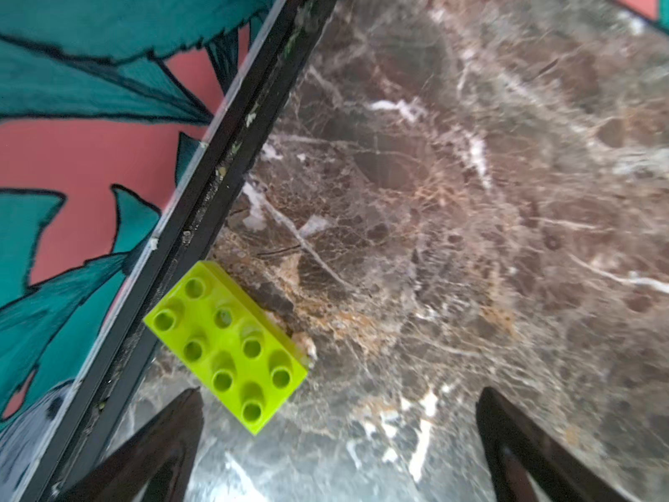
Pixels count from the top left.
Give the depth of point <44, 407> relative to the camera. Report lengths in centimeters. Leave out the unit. 15.9
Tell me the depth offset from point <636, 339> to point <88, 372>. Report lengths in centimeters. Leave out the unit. 2.5
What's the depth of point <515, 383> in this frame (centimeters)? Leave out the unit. 14.4
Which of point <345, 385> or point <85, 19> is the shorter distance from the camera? point <85, 19>
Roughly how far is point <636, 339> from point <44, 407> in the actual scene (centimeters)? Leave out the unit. 32.1
